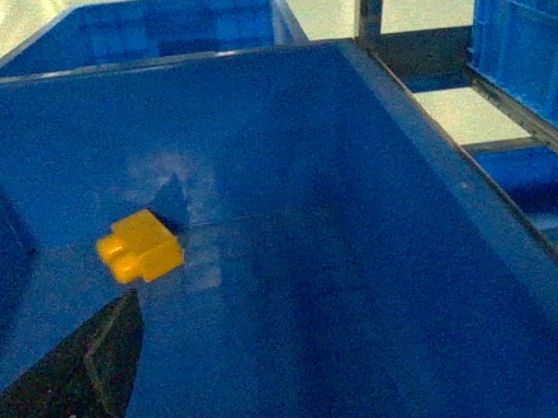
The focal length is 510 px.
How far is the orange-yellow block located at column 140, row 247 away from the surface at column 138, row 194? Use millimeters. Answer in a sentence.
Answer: Between the orange-yellow block located at column 140, row 247 and the surface at column 138, row 194, the distance is 61 mm.
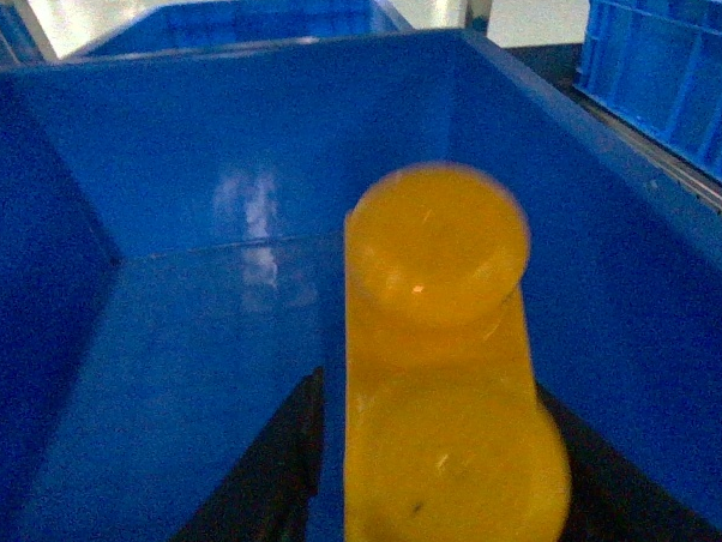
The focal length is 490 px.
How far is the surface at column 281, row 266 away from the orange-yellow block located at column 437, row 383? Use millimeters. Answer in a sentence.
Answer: Between the surface at column 281, row 266 and the orange-yellow block located at column 437, row 383, the distance is 350 mm.
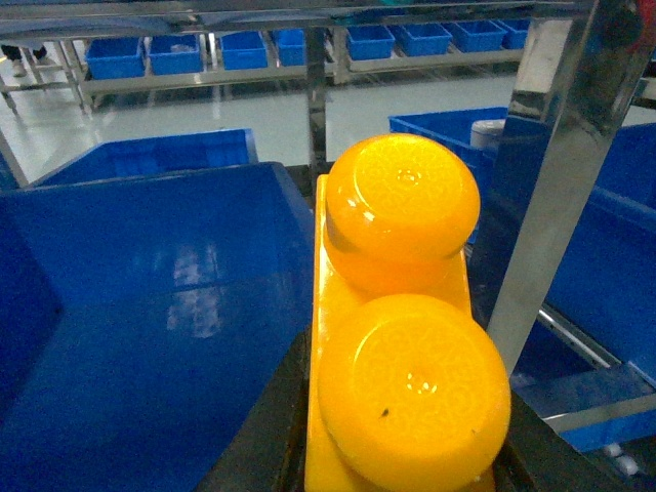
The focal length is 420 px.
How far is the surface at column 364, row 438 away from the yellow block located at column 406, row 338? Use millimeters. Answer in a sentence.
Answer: Between the surface at column 364, row 438 and the yellow block located at column 406, row 338, the distance is 16 mm.
